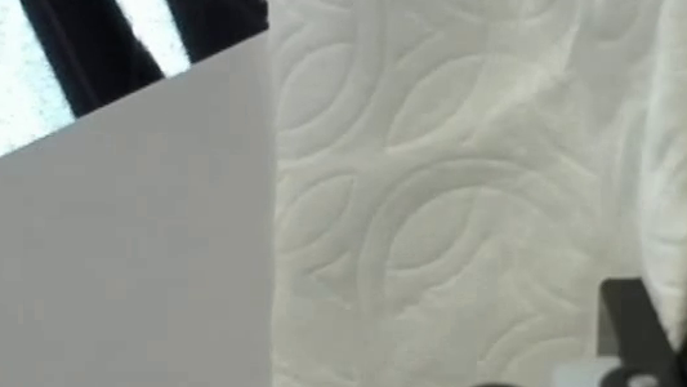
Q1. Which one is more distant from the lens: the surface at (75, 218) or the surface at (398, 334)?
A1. surface at (75, 218)

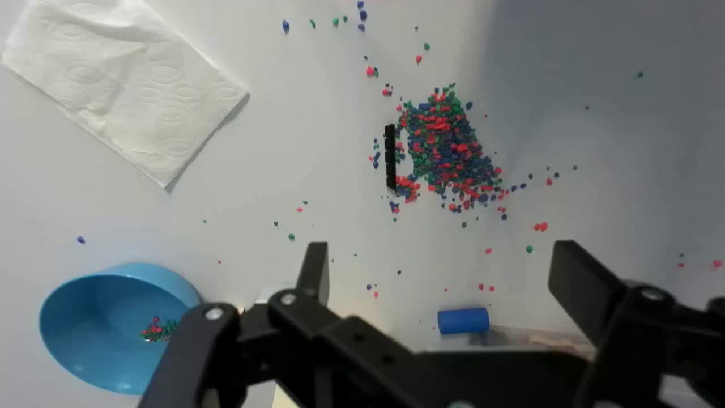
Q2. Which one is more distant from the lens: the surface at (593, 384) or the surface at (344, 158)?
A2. surface at (344, 158)

